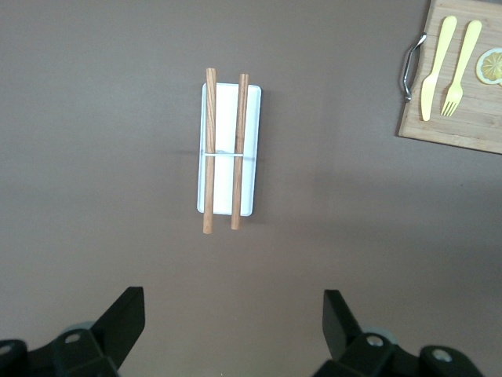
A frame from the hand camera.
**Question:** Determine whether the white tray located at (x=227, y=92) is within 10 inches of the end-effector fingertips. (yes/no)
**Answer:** No.

